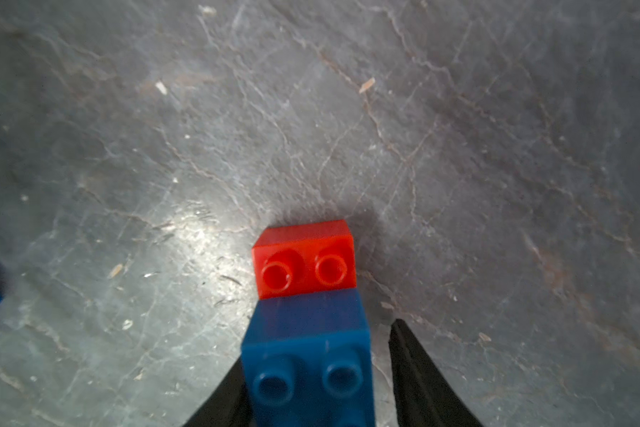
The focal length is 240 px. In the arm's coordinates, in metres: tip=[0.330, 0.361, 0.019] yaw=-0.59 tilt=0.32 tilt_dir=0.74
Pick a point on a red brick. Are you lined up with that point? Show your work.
Red brick: at (303, 259)
Where the gripper would land: (331, 333)
Gap right in the picture ≈ -0.010 m
Gap up in the picture ≈ 0.039 m
Picture right, in the arm's axes = (cos(yaw), sin(yaw)) = (cos(-0.59), sin(-0.59)) = (0.831, -0.556)
Picture up, in the arm's axes = (-sin(yaw), cos(yaw)) = (0.556, 0.831)
Move = gap right * picture right + gap up * picture up = -0.010 * (0.831, -0.556) + 0.039 * (0.556, 0.831) = (0.013, 0.038) m
Target = tip + move = (0.330, 0.361) + (0.013, 0.038) = (0.343, 0.399) m
Distance to move = sqrt(0.013^2 + 0.038^2) = 0.040 m
Lined up (within 0.02 m)? 0.040 >= 0.02, so no
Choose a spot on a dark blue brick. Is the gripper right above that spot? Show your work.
Dark blue brick: at (309, 333)
Where the gripper would land: (331, 333)
Gap right in the picture ≈ -0.008 m
Gap up in the picture ≈ 0.027 m
Picture right, in the arm's axes = (cos(yaw), sin(yaw)) = (cos(-0.59), sin(-0.59)) = (0.831, -0.556)
Picture up, in the arm's axes = (-sin(yaw), cos(yaw)) = (0.556, 0.831)
Move = gap right * picture right + gap up * picture up = -0.008 * (0.831, -0.556) + 0.027 * (0.556, 0.831) = (0.008, 0.027) m
Target = tip + move = (0.330, 0.361) + (0.008, 0.027) = (0.338, 0.388) m
Distance to move = sqrt(0.008^2 + 0.027^2) = 0.028 m
Lined up (within 0.02 m)? 0.028 >= 0.02, so no
